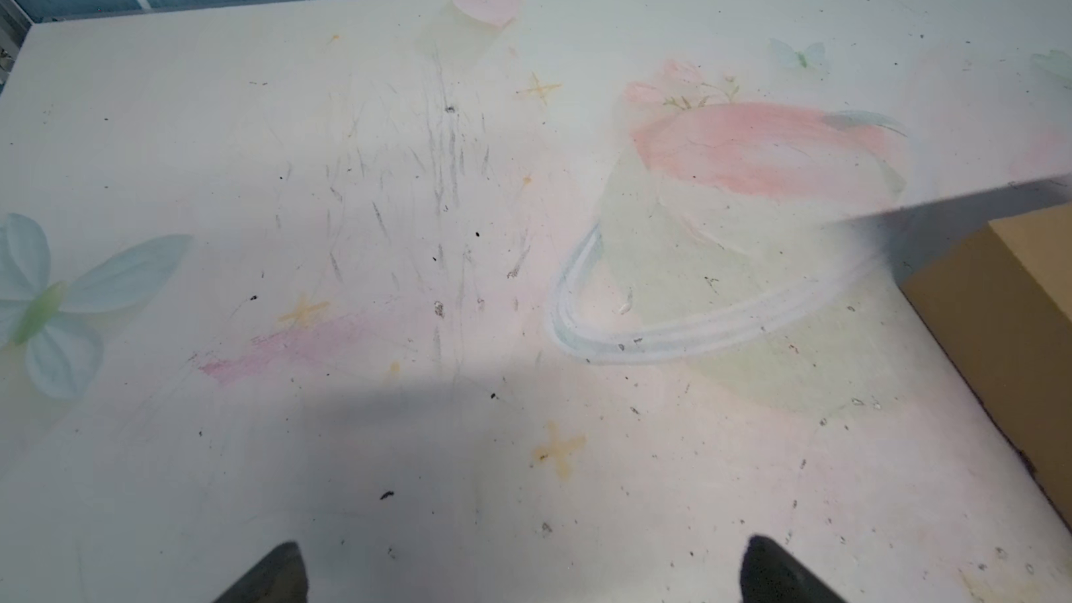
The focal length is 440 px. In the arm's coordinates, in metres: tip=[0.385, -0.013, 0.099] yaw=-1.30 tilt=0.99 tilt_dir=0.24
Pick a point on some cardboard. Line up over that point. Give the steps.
Cardboard: at (1042, 305)
Spot straight below the gripper: (511, 554)
Gap right in the image ≈ 0.211 m
Gap up in the image ≈ 0.081 m
Image right, in the arm's axes = (cos(yaw), sin(yaw)) = (cos(-1.30), sin(-1.30)) = (0.267, -0.964)
Image up, in the arm's axes = (-sin(yaw), cos(yaw)) = (0.964, 0.267)
Move = gap right × image right + gap up × image up = 0.211 × (0.267, -0.964) + 0.081 × (0.964, 0.267) = (0.134, -0.182) m
Target = tip + move = (0.385, -0.013) + (0.134, -0.182) = (0.519, -0.195) m
Length of the move = √(0.134² + (-0.182)²) = 0.226 m
Already lined up (within 0.02 m)? 0.226 ≥ 0.02, so no
